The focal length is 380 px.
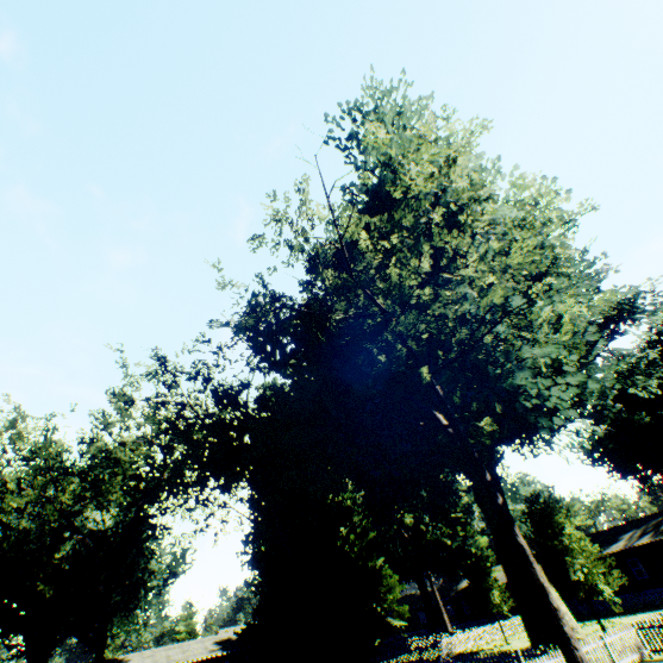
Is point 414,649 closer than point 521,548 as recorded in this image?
No

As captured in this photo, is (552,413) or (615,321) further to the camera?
(615,321)

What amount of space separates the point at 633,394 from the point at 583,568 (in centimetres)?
4446

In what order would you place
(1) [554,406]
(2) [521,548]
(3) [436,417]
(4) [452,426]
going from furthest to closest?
(1) [554,406]
(3) [436,417]
(4) [452,426]
(2) [521,548]

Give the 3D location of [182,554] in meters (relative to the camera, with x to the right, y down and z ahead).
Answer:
(-19.72, 29.53, 48.58)

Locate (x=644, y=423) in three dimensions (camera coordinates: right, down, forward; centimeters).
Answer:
(3519, 1049, 4439)

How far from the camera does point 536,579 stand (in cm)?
1236

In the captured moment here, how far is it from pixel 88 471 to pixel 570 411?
112ft

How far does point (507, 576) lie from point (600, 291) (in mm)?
25473

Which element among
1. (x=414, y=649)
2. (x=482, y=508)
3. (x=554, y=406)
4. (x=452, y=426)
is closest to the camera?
(x=452, y=426)

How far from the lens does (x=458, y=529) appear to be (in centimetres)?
5319

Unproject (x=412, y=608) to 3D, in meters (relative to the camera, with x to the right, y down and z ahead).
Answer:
(14.45, 50.12, 67.87)

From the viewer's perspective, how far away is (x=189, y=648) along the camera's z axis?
156 feet

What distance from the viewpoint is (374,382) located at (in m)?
20.2

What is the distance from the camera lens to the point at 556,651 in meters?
15.4

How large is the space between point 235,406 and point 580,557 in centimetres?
2095

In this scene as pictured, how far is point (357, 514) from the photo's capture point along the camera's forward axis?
2104 inches

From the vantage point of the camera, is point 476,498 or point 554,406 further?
point 476,498

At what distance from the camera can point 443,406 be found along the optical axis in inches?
600

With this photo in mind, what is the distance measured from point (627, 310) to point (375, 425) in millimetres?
25277

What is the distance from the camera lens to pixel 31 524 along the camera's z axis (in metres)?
33.5

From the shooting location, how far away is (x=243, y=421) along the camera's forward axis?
65.1 feet

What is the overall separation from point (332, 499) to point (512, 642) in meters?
19.8
